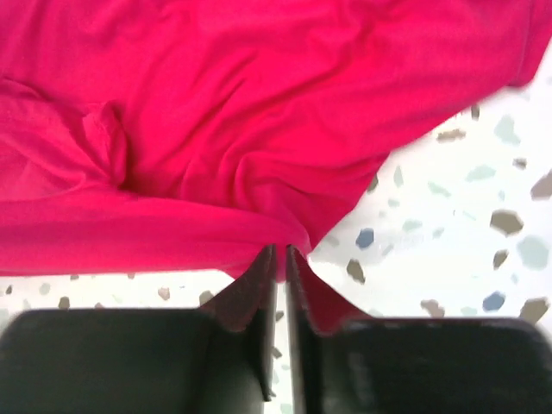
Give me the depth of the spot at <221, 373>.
It's 3.8cm away.
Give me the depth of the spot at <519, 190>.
It's 22.9cm away.
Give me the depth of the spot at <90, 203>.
It's 25.1cm away.
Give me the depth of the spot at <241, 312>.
It's 7.6cm away.
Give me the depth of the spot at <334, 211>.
It's 23.9cm away.
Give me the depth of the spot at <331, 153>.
It's 23.3cm away.
